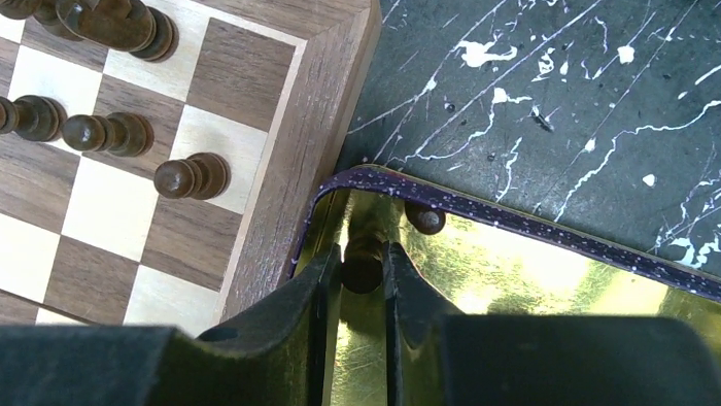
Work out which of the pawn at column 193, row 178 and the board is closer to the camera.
pawn
